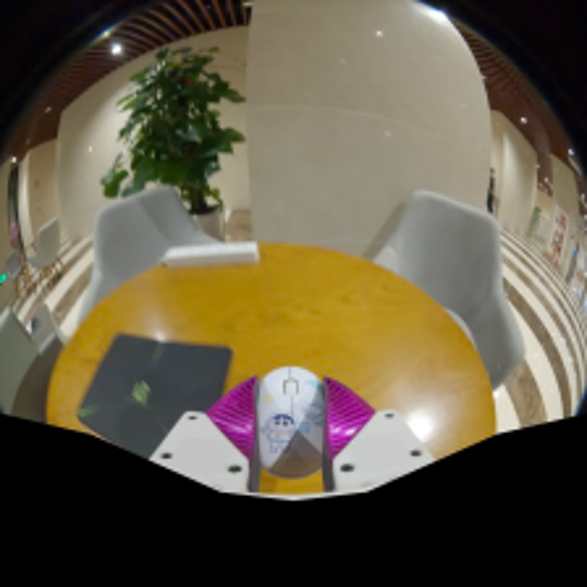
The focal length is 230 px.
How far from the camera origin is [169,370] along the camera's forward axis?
0.284 meters

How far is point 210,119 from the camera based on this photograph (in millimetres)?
1233

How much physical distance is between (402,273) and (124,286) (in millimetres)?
1012

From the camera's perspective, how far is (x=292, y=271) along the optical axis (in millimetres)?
500

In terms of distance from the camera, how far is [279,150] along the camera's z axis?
0.787 metres

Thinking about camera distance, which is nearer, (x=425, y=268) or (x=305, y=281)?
(x=305, y=281)

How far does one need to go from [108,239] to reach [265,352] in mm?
1023

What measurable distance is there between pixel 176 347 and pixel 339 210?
89.6 cm

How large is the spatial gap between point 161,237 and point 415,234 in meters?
1.201

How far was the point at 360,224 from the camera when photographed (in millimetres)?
1036

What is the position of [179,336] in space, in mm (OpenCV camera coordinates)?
(-188, 72, 340)

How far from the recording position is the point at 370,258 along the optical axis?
115.8 centimetres

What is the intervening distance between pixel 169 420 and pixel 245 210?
3.836 metres

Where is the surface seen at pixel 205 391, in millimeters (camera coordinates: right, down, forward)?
(-114, 129, 263)

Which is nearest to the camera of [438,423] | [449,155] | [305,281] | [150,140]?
[438,423]

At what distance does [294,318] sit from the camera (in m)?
0.381

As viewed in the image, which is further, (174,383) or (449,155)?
(449,155)

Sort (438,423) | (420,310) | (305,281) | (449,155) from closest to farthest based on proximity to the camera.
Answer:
(438,423) < (420,310) < (305,281) < (449,155)

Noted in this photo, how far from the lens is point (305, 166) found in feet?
2.764

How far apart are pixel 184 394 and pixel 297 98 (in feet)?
3.254

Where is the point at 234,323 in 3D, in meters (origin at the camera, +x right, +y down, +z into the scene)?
(-0.098, 0.051, 0.369)

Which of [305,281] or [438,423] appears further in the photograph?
[305,281]

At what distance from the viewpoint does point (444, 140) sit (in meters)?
0.766
